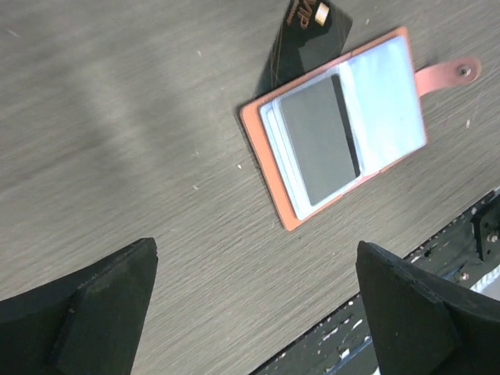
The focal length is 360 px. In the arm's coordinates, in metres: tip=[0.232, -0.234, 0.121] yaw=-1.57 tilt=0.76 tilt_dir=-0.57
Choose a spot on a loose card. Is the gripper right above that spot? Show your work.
Loose card: at (309, 34)
Going straight down, the gripper lands at: (183, 192)
Offset right in the picture: about 0.094 m
Offset up in the picture: about 0.106 m
Picture right, in the arm's axes = (cos(yaw), sin(yaw)) = (cos(-1.57), sin(-1.57)) = (0.001, -1.000)
Picture up, in the arm's axes = (-sin(yaw), cos(yaw)) = (1.000, 0.001)
Move = offset right * picture right + offset up * picture up = 0.094 * (0.001, -1.000) + 0.106 * (1.000, 0.001) = (0.106, -0.094) m
New position = tip + move = (0.232, -0.234) + (0.106, -0.094) = (0.338, -0.328) m
Distance to move = sqrt(0.106^2 + (-0.094)^2) = 0.142 m
Lined up (within 0.02 m)? 0.142 >= 0.02, so no
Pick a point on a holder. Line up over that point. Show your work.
Holder: at (387, 91)
Going straight down, the gripper lands at: (183, 192)
Offset right in the picture: about 0.165 m
Offset up in the picture: about 0.069 m
Picture right, in the arm's axes = (cos(yaw), sin(yaw)) = (cos(-1.57), sin(-1.57)) = (0.001, -1.000)
Picture up, in the arm's axes = (-sin(yaw), cos(yaw)) = (1.000, 0.001)
Move = offset right * picture right + offset up * picture up = 0.165 * (0.001, -1.000) + 0.069 * (1.000, 0.001) = (0.069, -0.165) m
New position = tip + move = (0.232, -0.234) + (0.069, -0.165) = (0.301, -0.399) m
Distance to move = sqrt(0.069^2 + (-0.165)^2) = 0.179 m
Already lined up (within 0.02 m)? 0.179 >= 0.02, so no
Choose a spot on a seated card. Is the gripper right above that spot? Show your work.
Seated card: at (316, 137)
Going straight down, the gripper lands at: (183, 192)
Offset right in the picture: about 0.099 m
Offset up in the picture: about 0.034 m
Picture right, in the arm's axes = (cos(yaw), sin(yaw)) = (cos(-1.57), sin(-1.57)) = (0.001, -1.000)
Picture up, in the arm's axes = (-sin(yaw), cos(yaw)) = (1.000, 0.001)
Move = offset right * picture right + offset up * picture up = 0.099 * (0.001, -1.000) + 0.034 * (1.000, 0.001) = (0.034, -0.099) m
New position = tip + move = (0.232, -0.234) + (0.034, -0.099) = (0.266, -0.333) m
Distance to move = sqrt(0.034^2 + (-0.099)^2) = 0.105 m
Lined up (within 0.02 m)? 0.105 >= 0.02, so no
